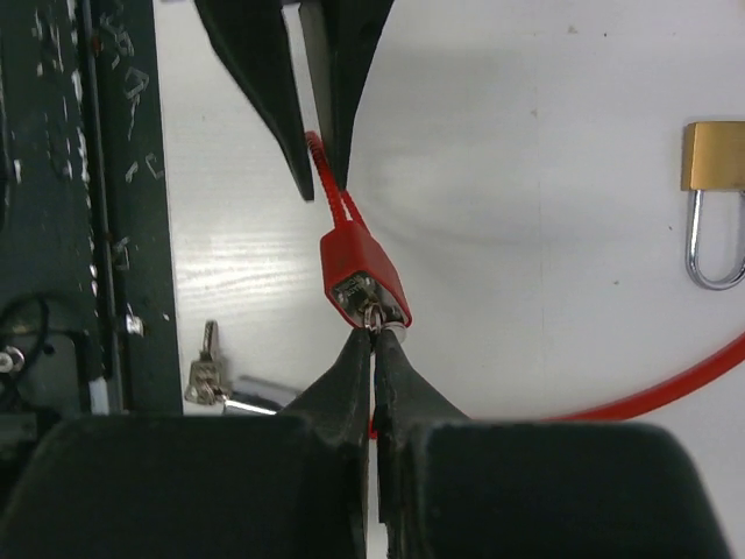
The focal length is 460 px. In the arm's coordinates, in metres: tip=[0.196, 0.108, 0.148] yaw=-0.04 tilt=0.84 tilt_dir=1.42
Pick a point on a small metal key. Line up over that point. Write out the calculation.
Small metal key: pixel (207, 389)
Spot straight below the gripper: (348, 305)
Error right in the picture ≈ -0.084 m
Error up in the picture ≈ -0.047 m
Picture right, in the arm's axes = (cos(yaw), sin(yaw)) = (cos(-0.04), sin(-0.04)) = (0.999, -0.040)
Picture up, in the arm's axes = (-sin(yaw), cos(yaw)) = (0.040, 0.999)
Move = error right × picture right + error up × picture up = -0.084 × (0.999, -0.040) + (-0.047) × (0.040, 0.999) = (-0.086, -0.044) m
Goal = tip + move = (0.196, 0.108) + (-0.086, -0.044) = (0.110, 0.064) m
Distance to move = √((-0.086)² + (-0.044)²) = 0.097 m
Lined up before the move (within 0.02 m)? 0.097 ≥ 0.02, so no
